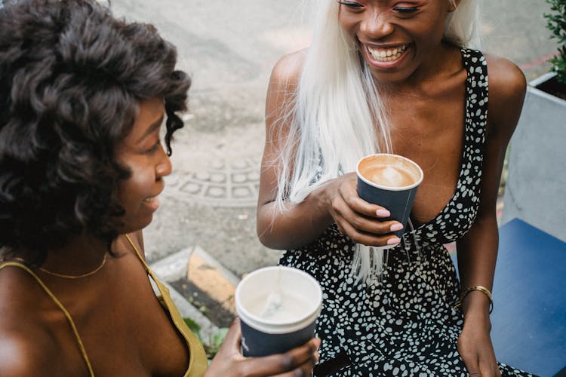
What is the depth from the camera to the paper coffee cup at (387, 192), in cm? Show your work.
Edges: (397, 155), (397, 236)
True span parallel to the image plane ≈ 25.1 cm
Span in the image = 236 - 155 = 81 px
Focal length ≈ 570 px
Depth = focal length · true span / span in the image = 570 · 25.1 / 81 = 176.6 cm
